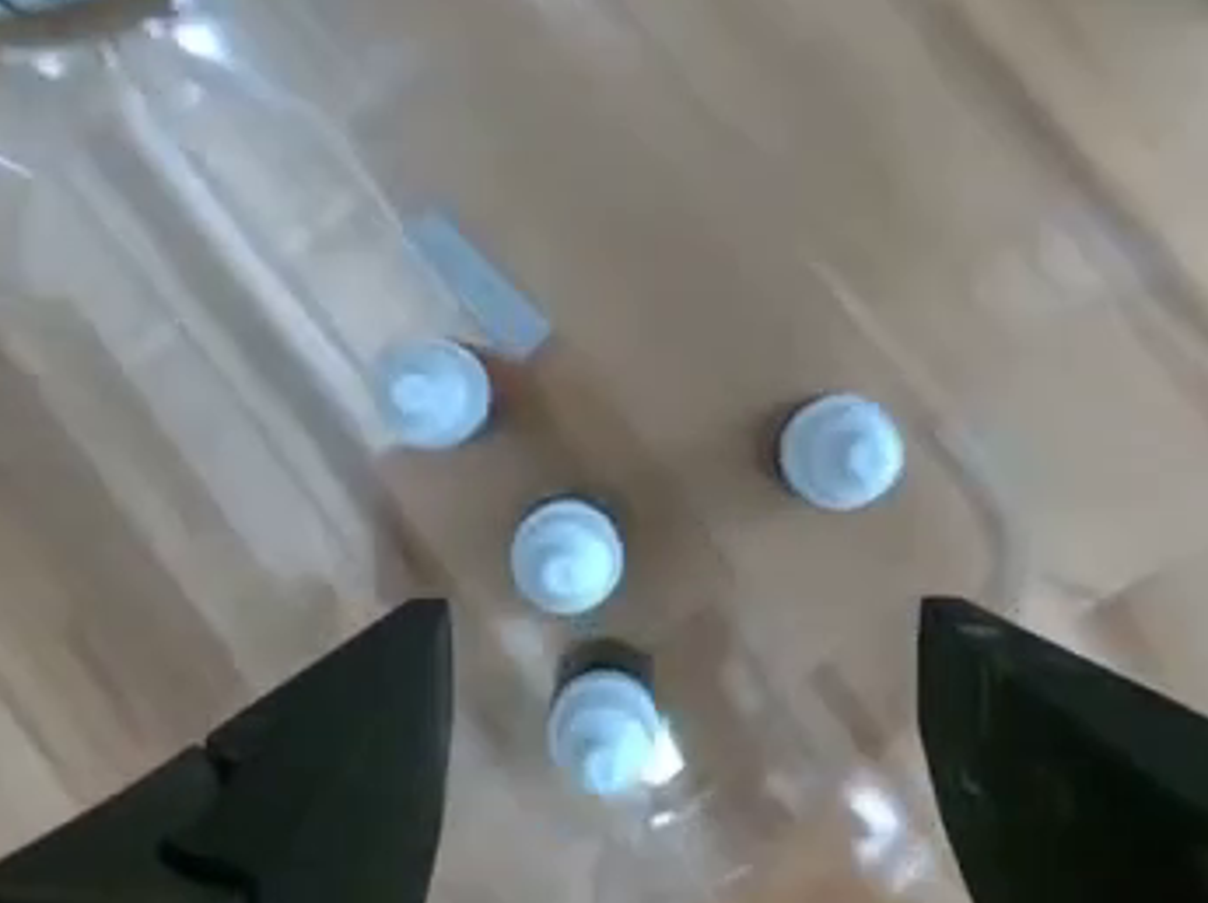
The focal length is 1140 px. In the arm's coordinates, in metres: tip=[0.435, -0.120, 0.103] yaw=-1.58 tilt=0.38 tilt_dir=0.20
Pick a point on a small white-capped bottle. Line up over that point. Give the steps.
Small white-capped bottle: at (565, 547)
Where the gripper would land: (689, 551)
Error right in the image ≈ -0.019 m
Error up in the image ≈ 0.004 m
Image right, in the arm's axes = (cos(yaw), sin(yaw)) = (cos(-1.58), sin(-1.58)) = (-0.009, -1.000)
Image up, in the arm's axes = (-sin(yaw), cos(yaw)) = (1.000, -0.009)
Move = error right × image right + error up × image up = -0.019 × (-0.009, -1.000) + 0.004 × (1.000, -0.009) = (0.004, 0.019) m
Goal = tip + move = (0.435, -0.120) + (0.004, 0.019) = (0.439, -0.101) m
Length of the move = √(0.004² + 0.019²) = 0.019 m
Lined up before the move (within 0.02 m)? 0.019 < 0.02, so yes
